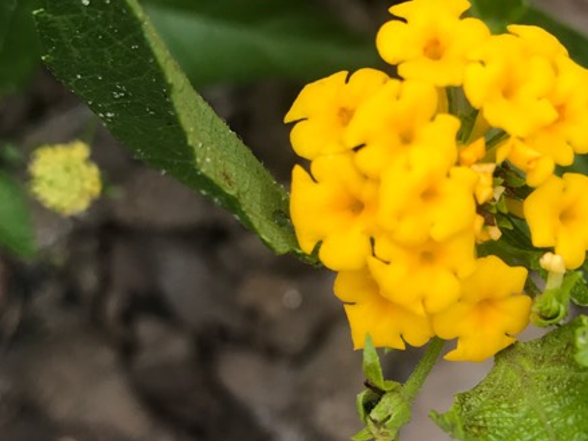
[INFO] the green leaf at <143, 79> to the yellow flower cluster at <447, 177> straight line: 2.9 cm
